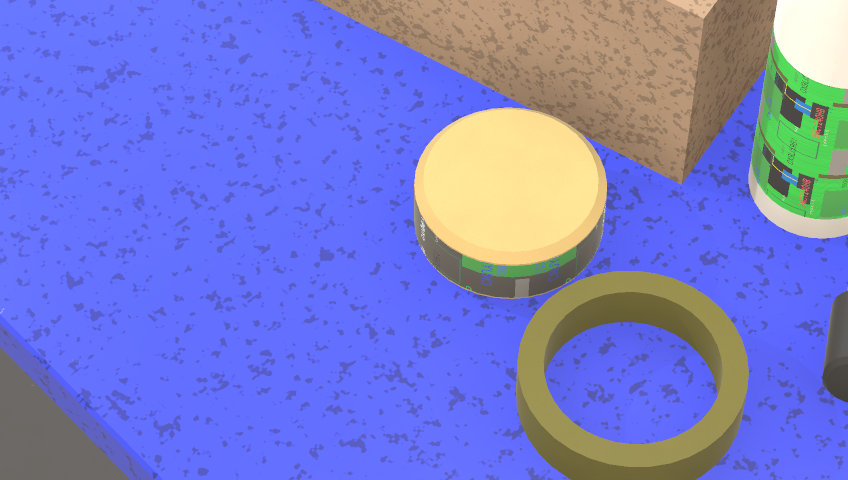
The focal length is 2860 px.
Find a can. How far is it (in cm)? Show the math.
Position in the image: (509, 202)
Endpoints: (414, 203), (605, 203)
Size in the image = 605 - 414 = 191 px
Real size ~ 8.4 cm
Depth = focal length * real size / size in the image = 2860 * 8.4 / 191 = 125.8 cm
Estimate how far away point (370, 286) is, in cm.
126.5
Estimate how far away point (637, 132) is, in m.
1.286
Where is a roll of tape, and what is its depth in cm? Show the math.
Position in the image: (643, 307)
Endpoints: (517, 375), (748, 375)
Size in the image = 748 - 517 = 231 px
Real size ~ 9.8 cm
Depth = focal length * real size / size in the image = 2860 * 9.8 / 231 = 121.3 cm
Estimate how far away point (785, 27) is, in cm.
118.6
